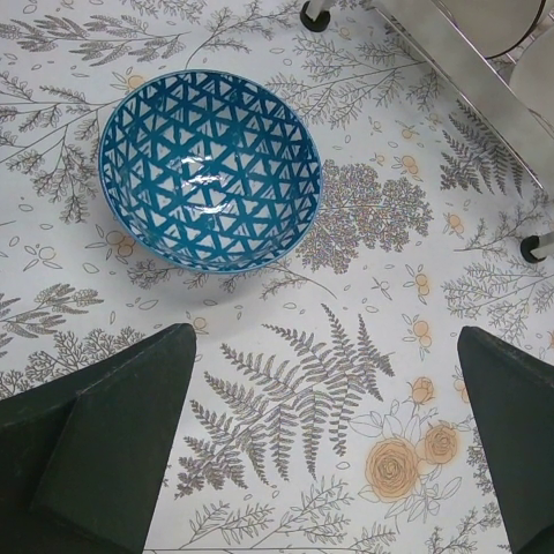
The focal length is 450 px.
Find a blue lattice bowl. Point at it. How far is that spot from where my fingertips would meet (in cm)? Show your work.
Where the fingertips would meet: pixel (326, 336), depth ≈ 14.9 cm
Blue lattice bowl: pixel (209, 164), depth ≈ 28.8 cm
Forward = object depth - fingertip depth = 28.8 - 14.9 = 13.9 cm
Right of the fingertips ≈ -7.6 cm
Down from the fingertips ≈ -9.3 cm
Total distance = √(forward² + right² + down²) = √(13.9² + (-7.6)² + (-9.3)²) = 18.4 cm
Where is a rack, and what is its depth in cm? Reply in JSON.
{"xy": [423, 22], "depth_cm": 31.5}
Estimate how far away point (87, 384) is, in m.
0.091
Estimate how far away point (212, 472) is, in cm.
26.4
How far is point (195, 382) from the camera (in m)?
0.271
